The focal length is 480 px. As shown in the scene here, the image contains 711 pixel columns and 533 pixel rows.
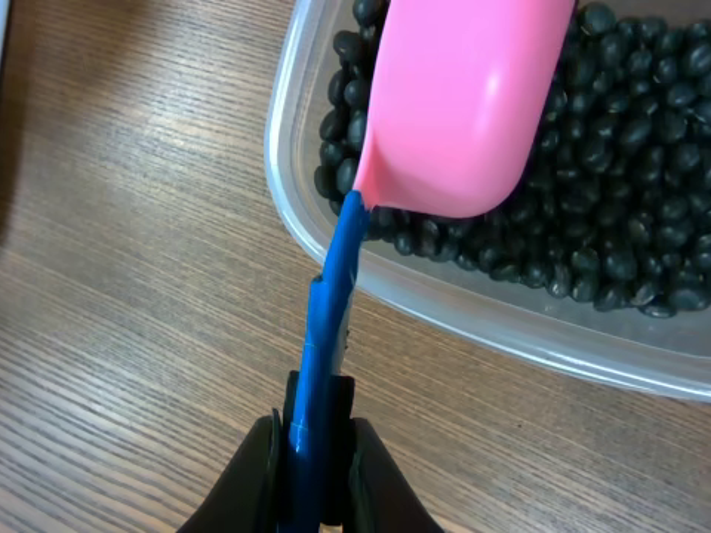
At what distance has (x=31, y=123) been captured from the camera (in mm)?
232

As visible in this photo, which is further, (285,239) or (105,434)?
(105,434)

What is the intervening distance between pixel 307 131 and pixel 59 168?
0.17 meters

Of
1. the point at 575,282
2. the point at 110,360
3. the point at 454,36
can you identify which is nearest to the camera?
the point at 454,36

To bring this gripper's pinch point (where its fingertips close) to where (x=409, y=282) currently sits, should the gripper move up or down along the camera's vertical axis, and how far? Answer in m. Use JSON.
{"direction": "up", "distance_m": 0.030}

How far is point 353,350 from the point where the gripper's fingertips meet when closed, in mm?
119

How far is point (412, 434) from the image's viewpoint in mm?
212

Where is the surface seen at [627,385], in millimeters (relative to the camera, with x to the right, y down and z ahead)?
(69, 31, 129)

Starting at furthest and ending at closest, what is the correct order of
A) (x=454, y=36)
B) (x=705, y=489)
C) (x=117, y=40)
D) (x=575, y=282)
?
(x=117, y=40)
(x=705, y=489)
(x=575, y=282)
(x=454, y=36)

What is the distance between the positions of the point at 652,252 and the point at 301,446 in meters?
0.14

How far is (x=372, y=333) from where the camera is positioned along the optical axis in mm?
211

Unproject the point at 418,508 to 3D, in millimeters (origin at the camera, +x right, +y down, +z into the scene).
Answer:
(8, 31, 62)

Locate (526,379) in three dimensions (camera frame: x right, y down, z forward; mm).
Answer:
(69, 46, 201)

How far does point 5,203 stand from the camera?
24.1 centimetres

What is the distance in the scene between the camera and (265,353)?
221 millimetres

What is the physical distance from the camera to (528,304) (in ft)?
0.52

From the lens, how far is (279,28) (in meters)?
0.20

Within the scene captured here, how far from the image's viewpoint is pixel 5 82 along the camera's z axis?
0.761 feet

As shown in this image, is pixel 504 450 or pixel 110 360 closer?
pixel 504 450

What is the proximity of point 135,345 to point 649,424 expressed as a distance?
229 millimetres

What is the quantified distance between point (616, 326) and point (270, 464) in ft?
0.41

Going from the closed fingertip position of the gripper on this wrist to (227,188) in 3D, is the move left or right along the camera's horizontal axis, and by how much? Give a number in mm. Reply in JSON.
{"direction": "left", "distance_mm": 51}

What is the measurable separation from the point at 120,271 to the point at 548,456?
0.21 m

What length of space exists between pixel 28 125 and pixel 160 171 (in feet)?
0.27

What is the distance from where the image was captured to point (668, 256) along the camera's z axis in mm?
159

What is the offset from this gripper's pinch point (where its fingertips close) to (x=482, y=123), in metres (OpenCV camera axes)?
(0.039, -0.069, 0.025)

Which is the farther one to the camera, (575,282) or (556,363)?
(575,282)
